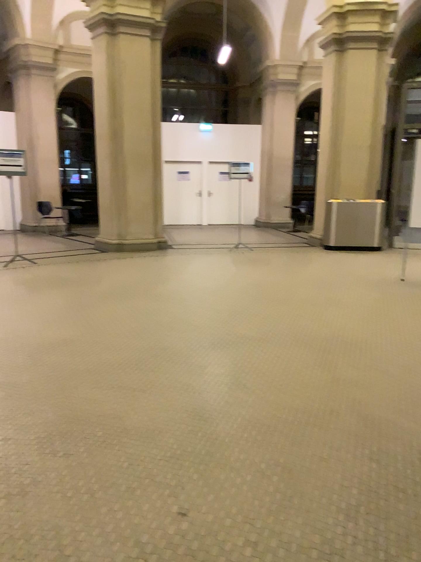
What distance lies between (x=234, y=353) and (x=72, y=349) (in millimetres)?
1317

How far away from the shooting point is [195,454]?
235 centimetres

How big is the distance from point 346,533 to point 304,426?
2.72 ft

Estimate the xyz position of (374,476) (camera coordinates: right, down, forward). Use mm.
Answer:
(778, 947, 2186)

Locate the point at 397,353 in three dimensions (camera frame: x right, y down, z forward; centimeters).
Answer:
(152, 64, 378)

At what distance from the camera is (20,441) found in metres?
2.44

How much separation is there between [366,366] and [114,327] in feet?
7.36

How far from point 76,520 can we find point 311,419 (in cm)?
141

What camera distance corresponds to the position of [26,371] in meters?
3.34

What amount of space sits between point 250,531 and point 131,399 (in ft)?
4.23

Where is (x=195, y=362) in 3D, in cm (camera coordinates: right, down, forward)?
(-11, 67, 356)

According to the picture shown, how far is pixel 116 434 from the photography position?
2.52 meters

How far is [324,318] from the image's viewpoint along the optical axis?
4.71 metres

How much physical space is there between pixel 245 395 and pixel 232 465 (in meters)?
0.79

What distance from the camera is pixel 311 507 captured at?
6.47 ft

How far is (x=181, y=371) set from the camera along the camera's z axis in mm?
3387

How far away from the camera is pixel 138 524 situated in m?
1.87

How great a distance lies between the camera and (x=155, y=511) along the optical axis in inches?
76.2
